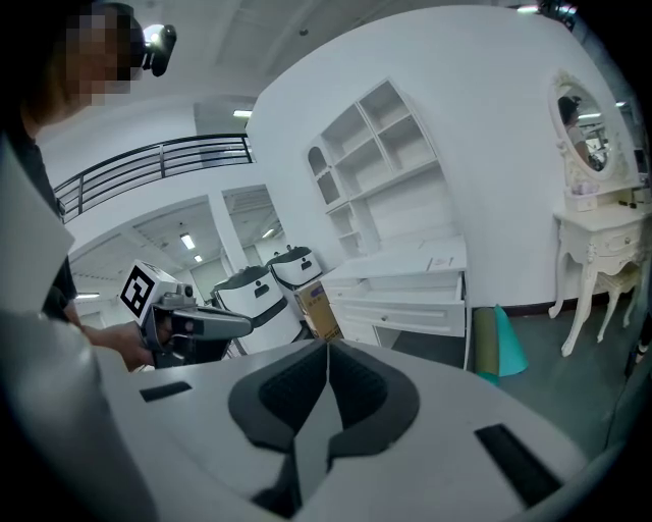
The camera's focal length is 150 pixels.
The z-distance from the camera to the point at [224, 141] is 7.3 feet.
The estimated depth of the point at [363, 237] from the camera is 4.0 feet.
For the point at [264, 306] versus the point at [227, 159], closer to the camera is the point at [264, 306].
The point at [428, 271] has a depth from the camera of 2.1 feet.
The camera sees the point at [226, 219] at a depth of 6.6 feet.
Judging by eye, the point at [232, 255] is 6.7 feet from the camera.
The direct distance between the point at [226, 219] and the point at [363, 237] works out to 6.6 feet.
